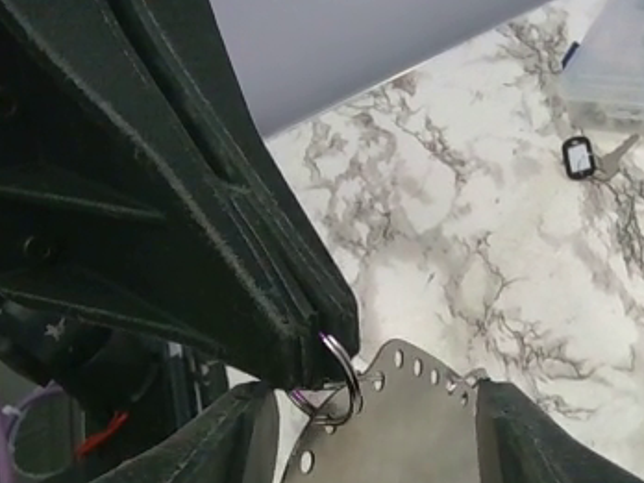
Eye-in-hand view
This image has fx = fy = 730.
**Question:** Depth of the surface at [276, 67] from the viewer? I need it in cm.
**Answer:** 75.3

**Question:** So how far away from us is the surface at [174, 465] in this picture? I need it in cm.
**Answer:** 9.8

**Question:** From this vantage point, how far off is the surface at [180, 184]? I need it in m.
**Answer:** 0.124

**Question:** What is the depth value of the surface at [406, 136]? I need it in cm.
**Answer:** 65.0

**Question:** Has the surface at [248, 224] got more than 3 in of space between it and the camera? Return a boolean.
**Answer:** true

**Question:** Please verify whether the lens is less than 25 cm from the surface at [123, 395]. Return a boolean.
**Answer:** false

